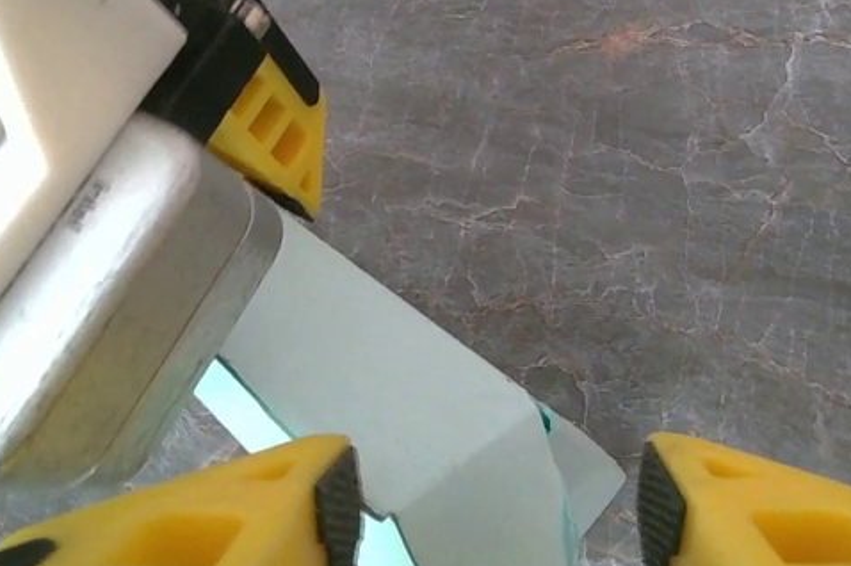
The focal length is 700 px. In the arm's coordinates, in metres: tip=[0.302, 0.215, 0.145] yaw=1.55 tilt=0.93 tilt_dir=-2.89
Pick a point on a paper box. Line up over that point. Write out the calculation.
Paper box: pixel (399, 388)
Where the gripper would land: (558, 478)
Gap right in the picture ≈ -0.024 m
Gap up in the picture ≈ 0.014 m
Picture right, in the arm's axes = (cos(yaw), sin(yaw)) = (cos(1.55), sin(1.55)) = (0.021, 1.000)
Picture up, in the arm's axes = (-sin(yaw), cos(yaw)) = (-1.000, 0.021)
Move = gap right × picture right + gap up × picture up = -0.024 × (0.021, 1.000) + 0.014 × (-1.000, 0.021) = (-0.015, -0.024) m
Goal = tip + move = (0.302, 0.215) + (-0.015, -0.024) = (0.287, 0.191) m
Distance to move = √((-0.015)² + (-0.024)²) = 0.028 m
Lined up already (within 0.02 m)? 0.028 ≥ 0.02, so no
